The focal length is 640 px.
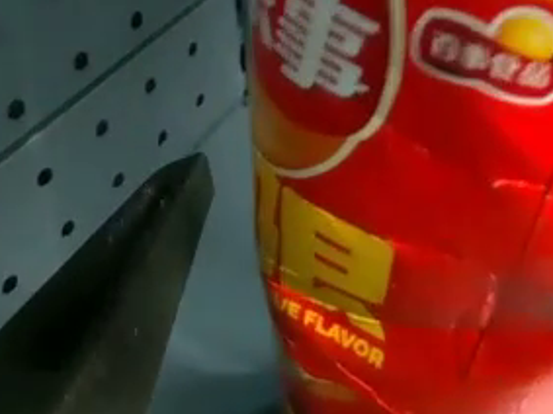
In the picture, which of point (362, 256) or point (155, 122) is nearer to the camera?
point (362, 256)

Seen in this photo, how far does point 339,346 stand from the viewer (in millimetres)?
87

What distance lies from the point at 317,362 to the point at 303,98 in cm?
4.4

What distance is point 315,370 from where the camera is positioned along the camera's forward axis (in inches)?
3.77

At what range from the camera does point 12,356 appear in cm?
8.5

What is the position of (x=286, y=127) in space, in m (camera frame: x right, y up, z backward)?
(0.001, 0.008, -0.070)

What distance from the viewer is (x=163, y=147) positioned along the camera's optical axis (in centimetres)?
24.4

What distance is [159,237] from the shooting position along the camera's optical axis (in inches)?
4.14

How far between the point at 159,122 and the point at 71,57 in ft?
0.165

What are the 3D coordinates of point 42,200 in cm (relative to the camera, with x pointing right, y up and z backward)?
(-6.6, 0.2, -20.2)

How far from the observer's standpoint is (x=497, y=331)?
0.230 feet

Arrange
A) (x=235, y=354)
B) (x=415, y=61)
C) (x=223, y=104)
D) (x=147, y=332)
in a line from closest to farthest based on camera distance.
(x=415, y=61)
(x=147, y=332)
(x=235, y=354)
(x=223, y=104)

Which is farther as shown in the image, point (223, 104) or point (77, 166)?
point (223, 104)

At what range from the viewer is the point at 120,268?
0.098 meters

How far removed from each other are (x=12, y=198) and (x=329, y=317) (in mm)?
133

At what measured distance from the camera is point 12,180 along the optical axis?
189mm

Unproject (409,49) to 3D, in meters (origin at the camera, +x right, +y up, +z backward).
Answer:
(0.011, 0.013, -0.053)

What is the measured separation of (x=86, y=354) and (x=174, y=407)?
0.115m

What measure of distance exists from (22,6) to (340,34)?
0.133 metres

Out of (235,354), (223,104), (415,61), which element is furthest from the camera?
(223,104)

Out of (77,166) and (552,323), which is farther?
(77,166)

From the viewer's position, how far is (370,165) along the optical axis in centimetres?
6.4

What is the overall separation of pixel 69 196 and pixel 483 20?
0.182 m
